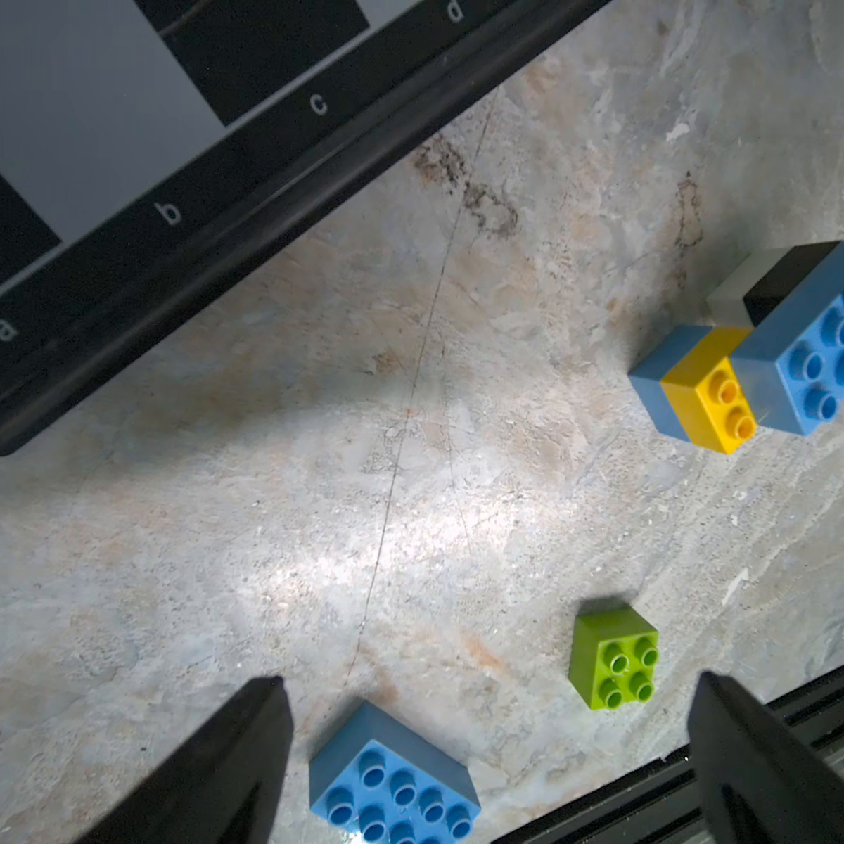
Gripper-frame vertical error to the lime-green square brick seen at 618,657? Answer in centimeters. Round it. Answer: 8 cm down
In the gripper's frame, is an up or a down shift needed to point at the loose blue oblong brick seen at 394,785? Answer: down
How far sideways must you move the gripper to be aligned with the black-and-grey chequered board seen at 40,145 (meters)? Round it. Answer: 0.09 m left
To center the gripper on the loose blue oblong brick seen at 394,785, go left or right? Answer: left
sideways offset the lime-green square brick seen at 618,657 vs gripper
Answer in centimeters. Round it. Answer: 6 cm right
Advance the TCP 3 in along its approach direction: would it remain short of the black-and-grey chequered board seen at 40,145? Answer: nope
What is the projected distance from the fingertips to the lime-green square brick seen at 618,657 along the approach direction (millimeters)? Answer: 77 mm
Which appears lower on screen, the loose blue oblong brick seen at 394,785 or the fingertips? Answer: the loose blue oblong brick seen at 394,785
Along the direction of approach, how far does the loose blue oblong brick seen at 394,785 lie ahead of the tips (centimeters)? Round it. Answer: 4 cm
